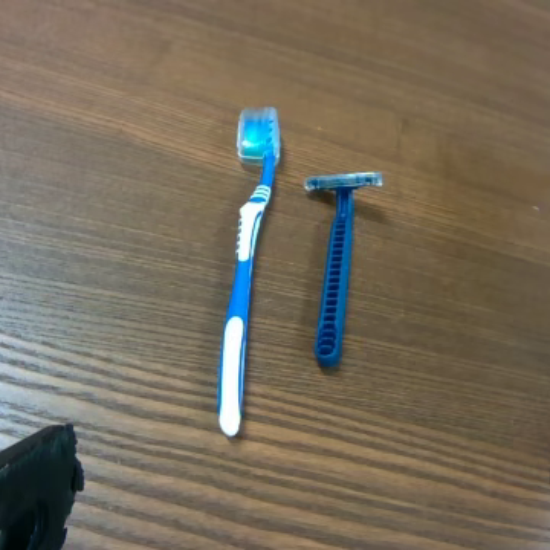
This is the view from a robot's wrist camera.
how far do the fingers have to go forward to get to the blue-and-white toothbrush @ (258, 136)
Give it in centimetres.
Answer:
approx. 21.7 centimetres
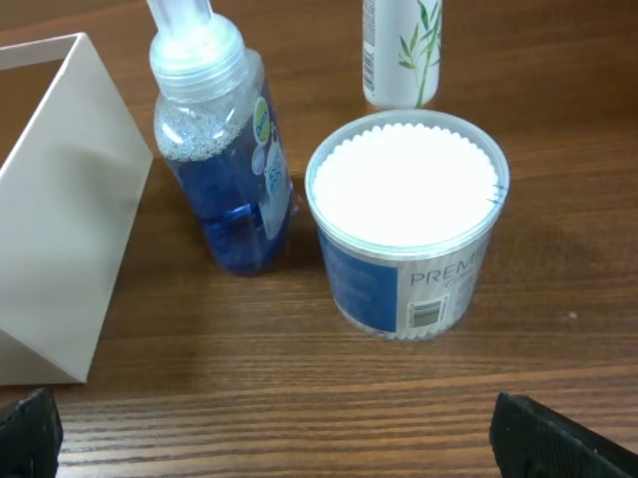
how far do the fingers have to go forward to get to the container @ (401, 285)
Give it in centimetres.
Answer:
approx. 8.8 centimetres
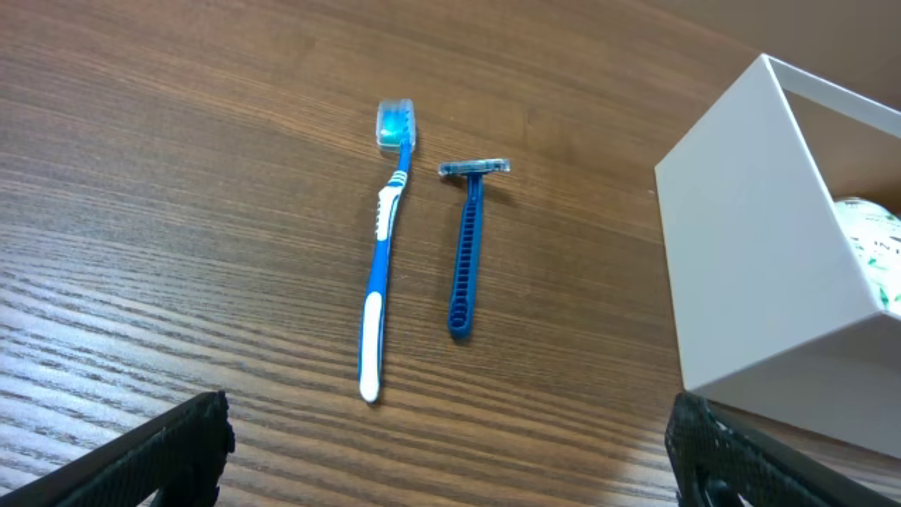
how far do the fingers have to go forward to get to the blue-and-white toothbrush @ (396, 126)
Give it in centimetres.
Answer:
approx. 21.7 centimetres
